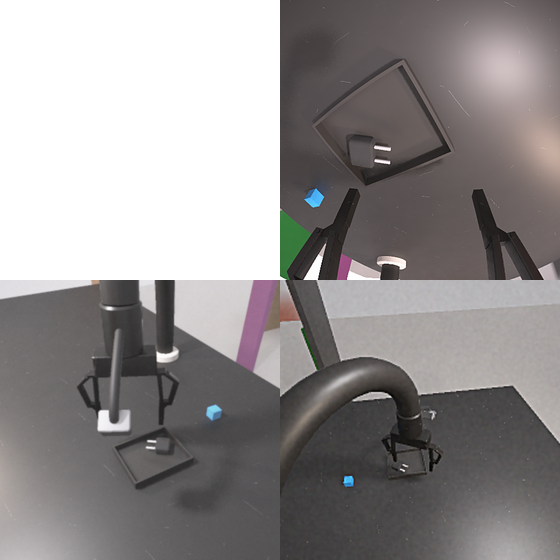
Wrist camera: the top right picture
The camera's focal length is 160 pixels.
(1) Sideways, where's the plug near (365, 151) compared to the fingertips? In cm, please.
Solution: 5.5 cm left
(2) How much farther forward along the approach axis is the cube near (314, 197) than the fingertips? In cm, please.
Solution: About 4.2 cm
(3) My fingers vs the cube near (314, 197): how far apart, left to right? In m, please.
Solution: 0.180 m left
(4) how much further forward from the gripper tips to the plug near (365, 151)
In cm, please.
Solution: About 4.0 cm
